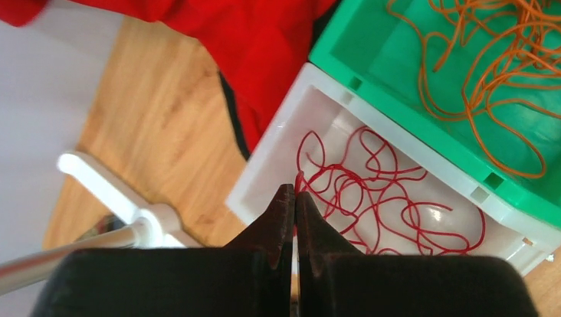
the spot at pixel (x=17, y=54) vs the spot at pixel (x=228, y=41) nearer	the spot at pixel (x=228, y=41)
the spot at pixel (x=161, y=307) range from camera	32 mm
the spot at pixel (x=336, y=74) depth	194 mm
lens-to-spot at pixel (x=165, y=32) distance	374 mm
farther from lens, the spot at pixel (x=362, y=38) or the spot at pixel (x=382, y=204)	the spot at pixel (x=382, y=204)
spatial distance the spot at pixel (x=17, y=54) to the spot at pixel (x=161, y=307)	437 mm
